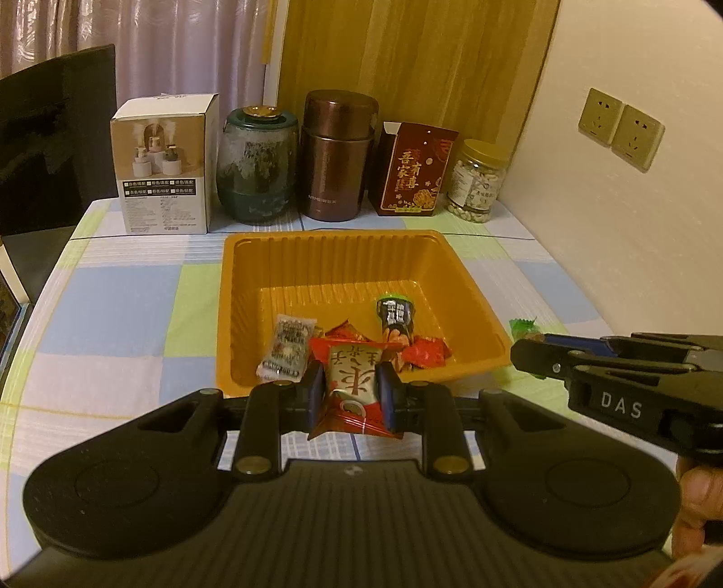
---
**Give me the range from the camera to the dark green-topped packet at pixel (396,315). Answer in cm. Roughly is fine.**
Approx. 38 cm.

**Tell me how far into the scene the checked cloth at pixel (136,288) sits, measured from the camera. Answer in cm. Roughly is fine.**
Approx. 36 cm.

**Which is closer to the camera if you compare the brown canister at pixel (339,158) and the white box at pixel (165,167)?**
The white box.

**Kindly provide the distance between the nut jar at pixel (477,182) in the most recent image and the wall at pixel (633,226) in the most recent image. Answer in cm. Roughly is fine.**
Approx. 29 cm.

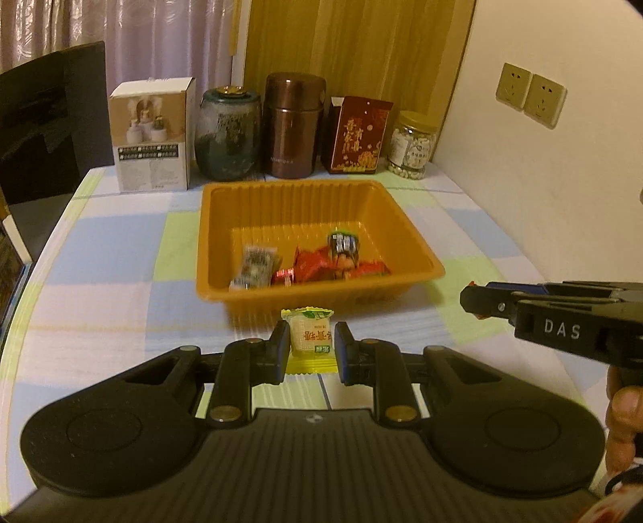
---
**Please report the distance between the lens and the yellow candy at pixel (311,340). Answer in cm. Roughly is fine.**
Approx. 15 cm.

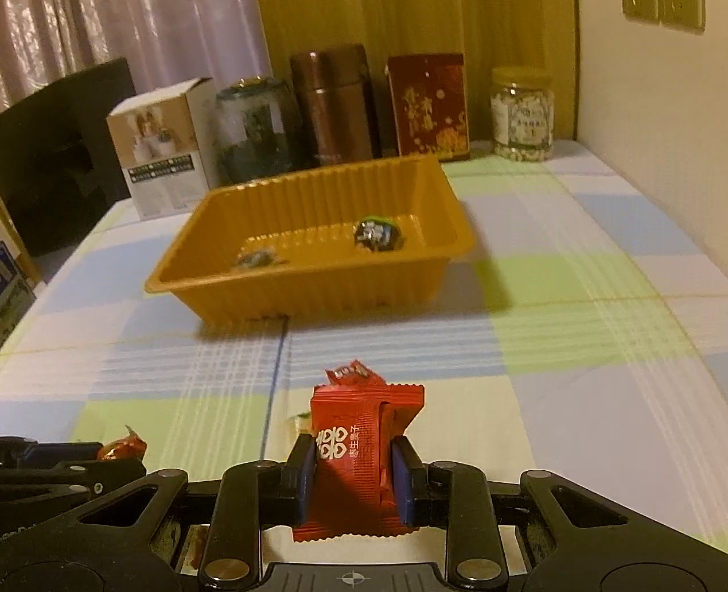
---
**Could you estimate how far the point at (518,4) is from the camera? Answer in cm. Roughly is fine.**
Approx. 54 cm.

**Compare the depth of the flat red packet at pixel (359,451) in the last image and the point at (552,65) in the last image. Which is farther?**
The point at (552,65) in the last image.

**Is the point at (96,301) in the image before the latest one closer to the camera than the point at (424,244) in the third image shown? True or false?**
True.

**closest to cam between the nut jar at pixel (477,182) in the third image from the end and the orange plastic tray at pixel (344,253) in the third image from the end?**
The orange plastic tray.

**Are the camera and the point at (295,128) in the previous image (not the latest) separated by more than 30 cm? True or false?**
True.

